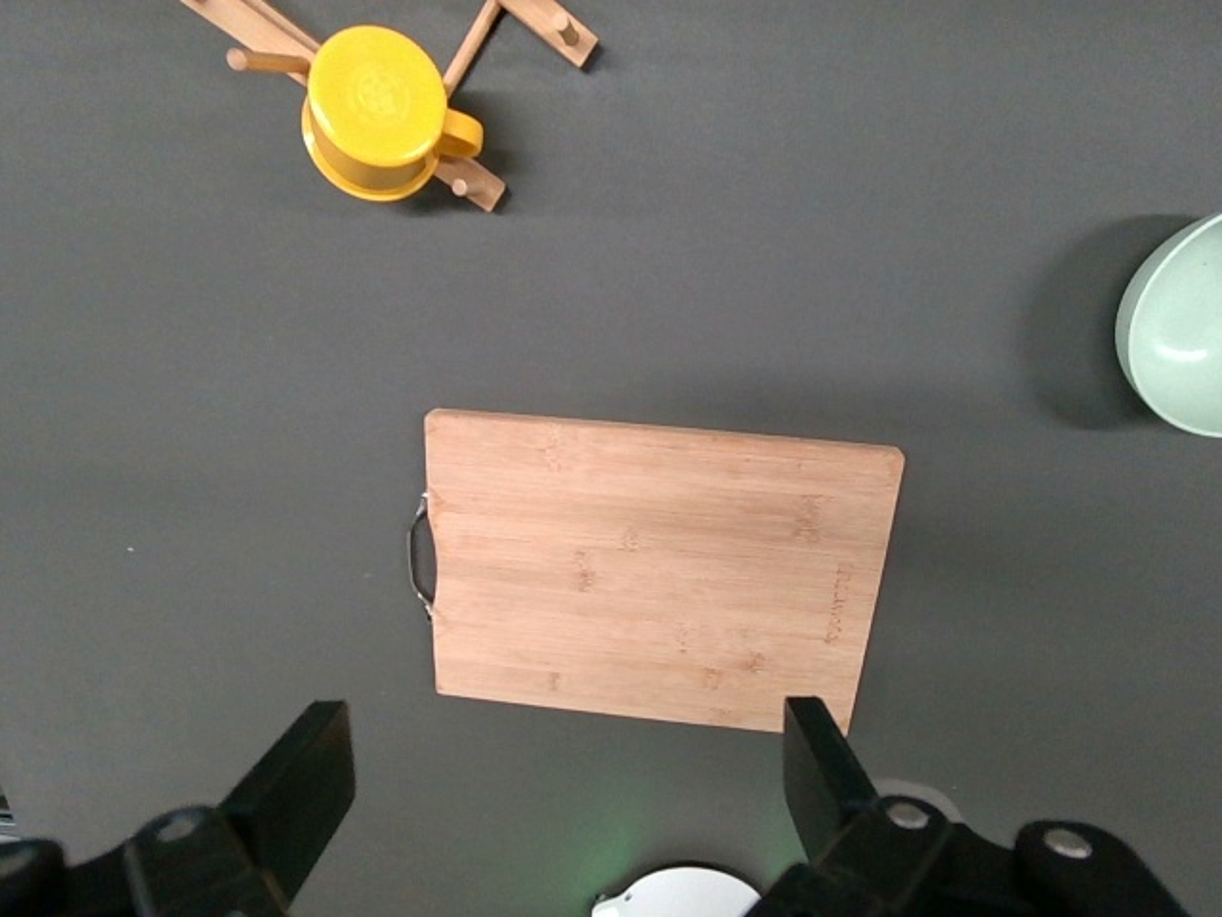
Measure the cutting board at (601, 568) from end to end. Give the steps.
True span ≈ 32.3 cm
Opposite edges: (435, 553), (874, 593)
Span in pixels = √((874 - 435)² + (593 - 553)²) = 441 px
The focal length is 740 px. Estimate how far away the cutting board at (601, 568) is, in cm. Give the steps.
Depth = focal length × true span / span in pixels = 740 × 32.3 / 441 = 54.2 cm
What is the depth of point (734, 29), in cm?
43.1
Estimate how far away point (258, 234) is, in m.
0.50
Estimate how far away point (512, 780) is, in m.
0.64
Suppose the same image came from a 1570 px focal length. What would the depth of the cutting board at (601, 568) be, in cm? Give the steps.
Depth = focal length × true span / span in pixels = 1570 × 32.3 / 441 = 115.0 cm
